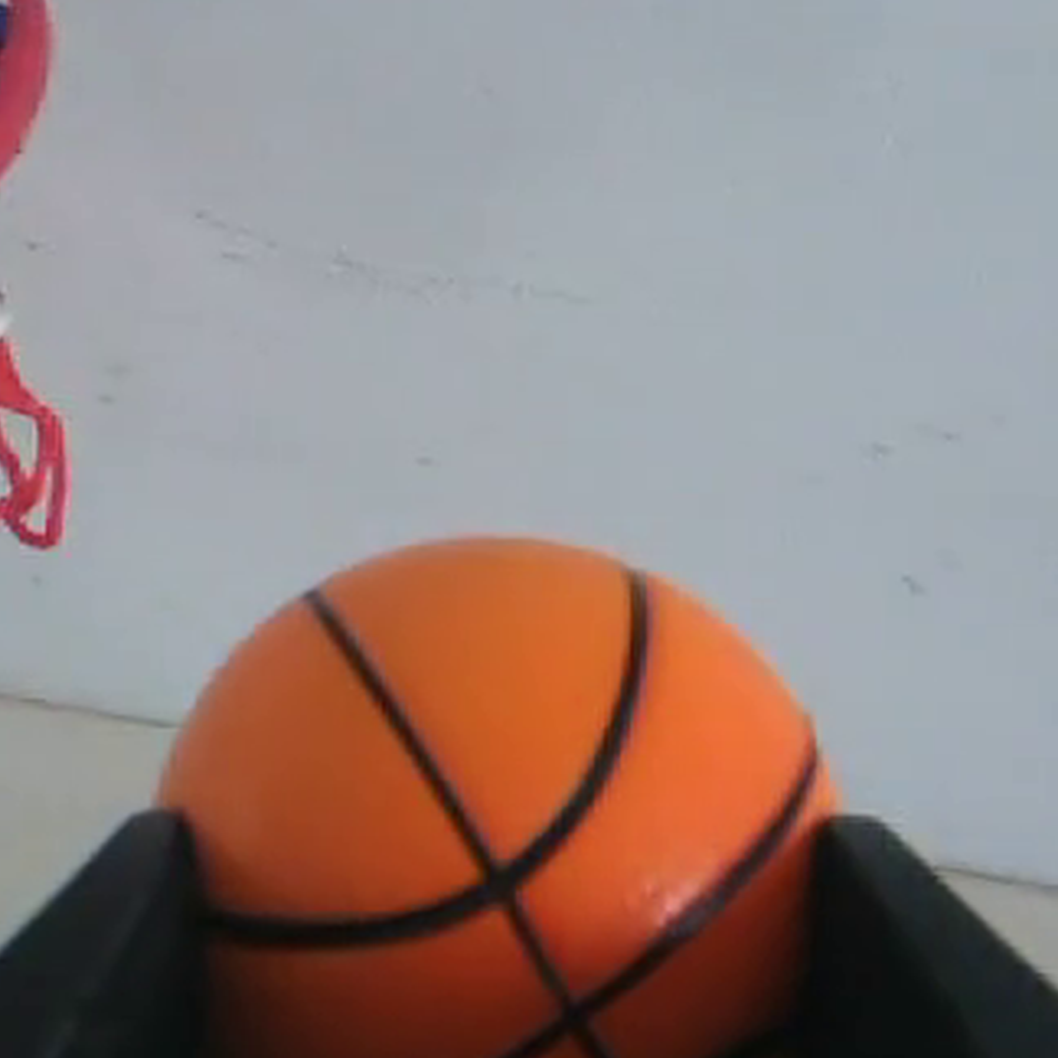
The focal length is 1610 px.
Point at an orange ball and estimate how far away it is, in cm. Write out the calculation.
Location: (504, 798)
Endpoints: (208, 892), (801, 966)
Span in pixels = √((801 − 208)² + (966 − 892)²) = 598 px
Real span ≈ 4.0 cm
Depth = focal length × real span ÷ span in pixels = 1610 × 4.0 ÷ 598 = 10.8 cm
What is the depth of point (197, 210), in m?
0.288
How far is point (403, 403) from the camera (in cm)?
31.2
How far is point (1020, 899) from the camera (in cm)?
36.3
